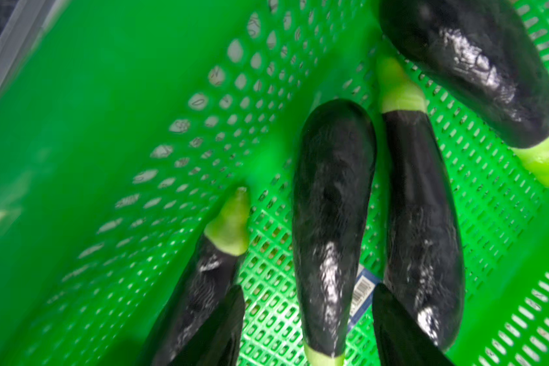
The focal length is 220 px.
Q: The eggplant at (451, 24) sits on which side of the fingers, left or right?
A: right
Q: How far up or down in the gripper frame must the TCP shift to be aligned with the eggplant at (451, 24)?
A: 9.7cm up
